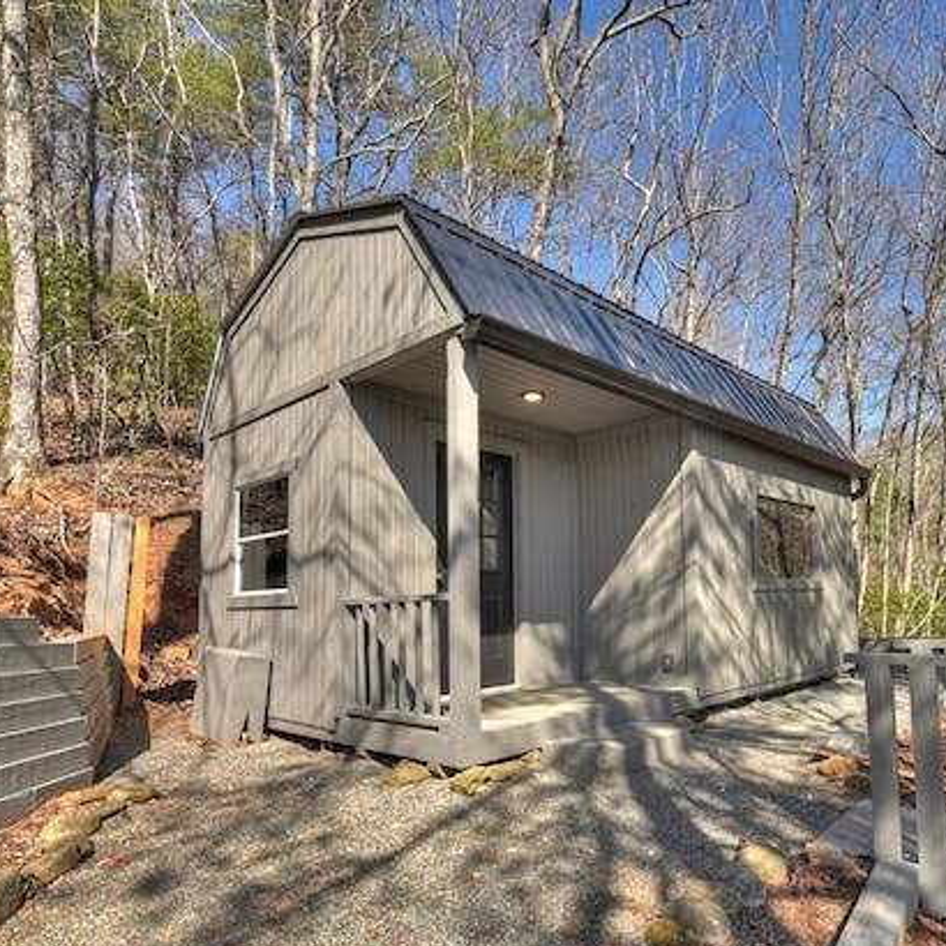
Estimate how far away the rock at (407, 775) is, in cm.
418.4
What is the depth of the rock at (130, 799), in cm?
395.7
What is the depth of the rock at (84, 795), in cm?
385.4
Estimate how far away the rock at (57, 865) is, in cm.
309.0
